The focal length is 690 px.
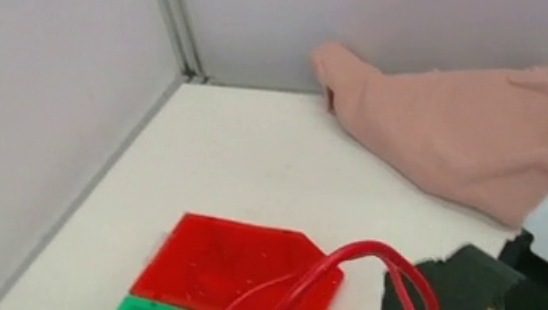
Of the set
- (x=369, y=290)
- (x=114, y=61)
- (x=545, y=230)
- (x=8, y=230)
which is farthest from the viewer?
(x=114, y=61)

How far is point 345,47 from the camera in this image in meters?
1.03

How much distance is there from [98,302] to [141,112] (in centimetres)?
37.7

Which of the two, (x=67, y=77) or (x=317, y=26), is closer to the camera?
(x=67, y=77)

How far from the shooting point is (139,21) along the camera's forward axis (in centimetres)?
105.4

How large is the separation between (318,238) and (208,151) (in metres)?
0.24

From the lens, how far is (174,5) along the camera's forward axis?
1.10 m

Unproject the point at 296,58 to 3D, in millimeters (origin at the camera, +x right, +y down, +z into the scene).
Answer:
(33, -144, 1084)

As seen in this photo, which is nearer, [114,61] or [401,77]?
[401,77]

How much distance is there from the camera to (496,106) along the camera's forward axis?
0.84m

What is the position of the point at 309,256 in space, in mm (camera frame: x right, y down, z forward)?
(35, 103, 696)

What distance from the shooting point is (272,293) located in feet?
2.41

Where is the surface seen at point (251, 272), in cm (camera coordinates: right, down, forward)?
(-2.5, 12.9, 74.8)

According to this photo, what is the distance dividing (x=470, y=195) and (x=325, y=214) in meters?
0.17

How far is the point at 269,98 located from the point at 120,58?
0.733 feet

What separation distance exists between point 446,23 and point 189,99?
1.268 ft

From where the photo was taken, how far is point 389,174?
0.85m

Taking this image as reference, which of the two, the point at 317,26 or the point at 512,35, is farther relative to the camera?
the point at 317,26

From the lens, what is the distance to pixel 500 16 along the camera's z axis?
913 mm

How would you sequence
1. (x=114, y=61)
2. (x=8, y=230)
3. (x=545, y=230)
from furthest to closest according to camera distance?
1. (x=114, y=61)
2. (x=8, y=230)
3. (x=545, y=230)

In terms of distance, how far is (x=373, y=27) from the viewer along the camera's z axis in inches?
39.31

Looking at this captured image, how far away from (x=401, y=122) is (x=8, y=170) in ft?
1.59

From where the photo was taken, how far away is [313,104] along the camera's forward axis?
0.99m
